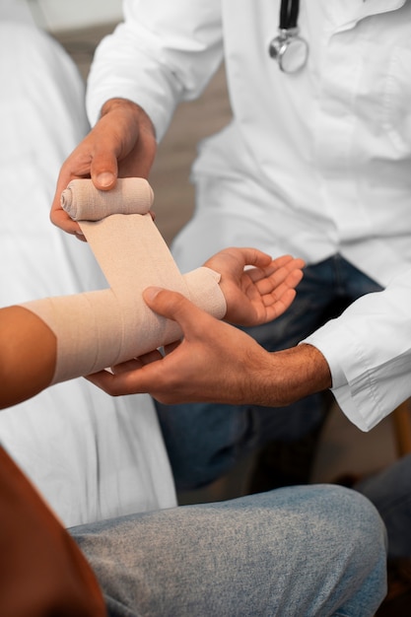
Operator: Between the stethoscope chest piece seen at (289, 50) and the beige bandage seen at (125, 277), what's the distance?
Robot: 37.7 centimetres or so.
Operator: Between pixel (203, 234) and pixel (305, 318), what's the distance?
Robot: 17.7 centimetres or so.
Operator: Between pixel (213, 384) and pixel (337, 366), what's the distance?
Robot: 15.4 centimetres or so.
